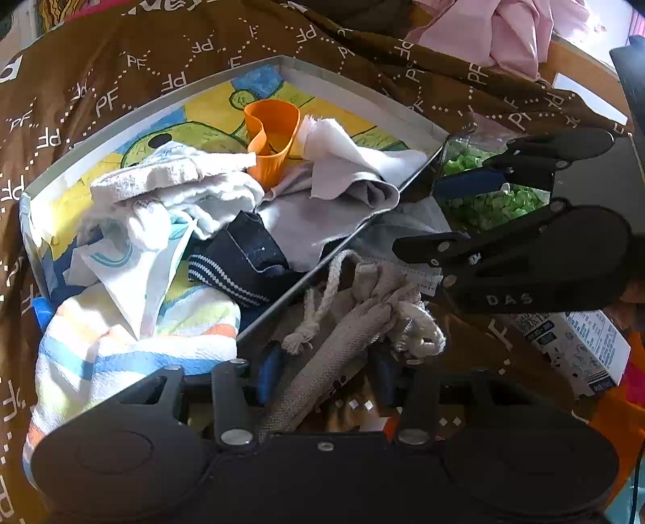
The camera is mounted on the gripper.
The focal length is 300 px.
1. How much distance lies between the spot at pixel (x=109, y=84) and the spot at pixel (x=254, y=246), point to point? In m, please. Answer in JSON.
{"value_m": 0.299}
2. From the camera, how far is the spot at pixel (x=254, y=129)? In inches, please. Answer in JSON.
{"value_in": 8.7}
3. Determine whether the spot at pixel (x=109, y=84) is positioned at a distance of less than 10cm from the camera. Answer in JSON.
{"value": false}
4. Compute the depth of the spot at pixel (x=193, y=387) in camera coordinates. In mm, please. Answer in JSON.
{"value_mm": 85}
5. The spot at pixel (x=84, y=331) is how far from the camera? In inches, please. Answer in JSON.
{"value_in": 4.5}
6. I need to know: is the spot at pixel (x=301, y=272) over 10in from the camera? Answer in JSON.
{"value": false}
